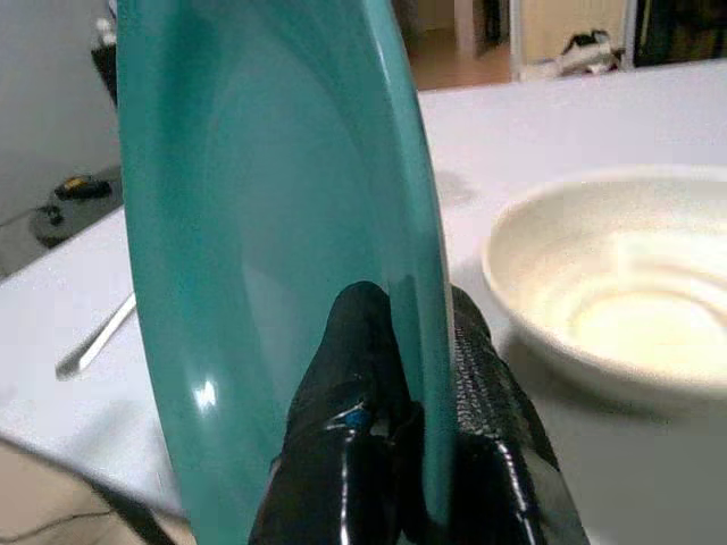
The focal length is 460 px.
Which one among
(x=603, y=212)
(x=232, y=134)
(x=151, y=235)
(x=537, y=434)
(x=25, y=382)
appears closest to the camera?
(x=537, y=434)

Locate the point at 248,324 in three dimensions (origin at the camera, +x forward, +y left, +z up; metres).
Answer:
(0.190, 0.048, -0.024)

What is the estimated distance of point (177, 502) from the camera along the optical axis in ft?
0.685

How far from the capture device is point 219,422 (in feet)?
0.666

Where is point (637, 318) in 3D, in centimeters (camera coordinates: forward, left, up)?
(24.0, -14.4, -2.7)

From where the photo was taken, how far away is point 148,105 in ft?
0.585

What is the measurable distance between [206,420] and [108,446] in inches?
3.83

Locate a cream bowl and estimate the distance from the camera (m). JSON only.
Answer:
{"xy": [619, 285], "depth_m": 0.256}

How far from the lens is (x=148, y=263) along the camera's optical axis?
0.691ft

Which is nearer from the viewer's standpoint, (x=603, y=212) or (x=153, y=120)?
(x=153, y=120)

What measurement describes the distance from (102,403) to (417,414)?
30.1 cm

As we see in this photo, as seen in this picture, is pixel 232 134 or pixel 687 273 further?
pixel 687 273

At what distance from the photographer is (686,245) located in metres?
0.248

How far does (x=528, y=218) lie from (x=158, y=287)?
0.194m

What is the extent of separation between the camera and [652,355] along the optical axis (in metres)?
0.221

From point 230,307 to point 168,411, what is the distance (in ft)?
0.195

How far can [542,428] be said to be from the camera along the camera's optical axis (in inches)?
2.52

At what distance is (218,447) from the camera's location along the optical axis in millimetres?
200
